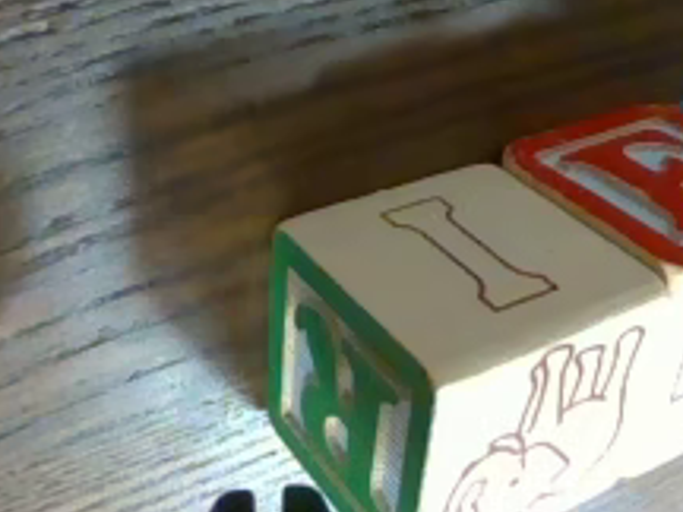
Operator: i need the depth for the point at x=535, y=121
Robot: 0.129 m
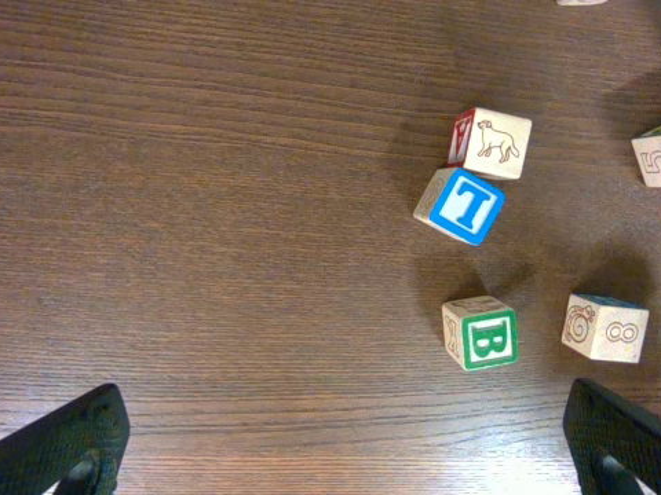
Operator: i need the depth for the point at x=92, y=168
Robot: 0.236 m
